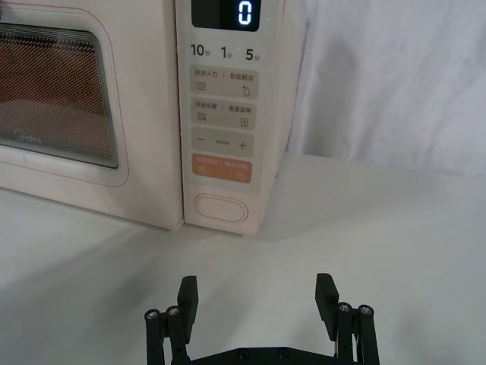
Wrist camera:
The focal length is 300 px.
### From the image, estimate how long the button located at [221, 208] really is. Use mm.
55 millimetres

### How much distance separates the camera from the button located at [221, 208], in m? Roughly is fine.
0.31 metres

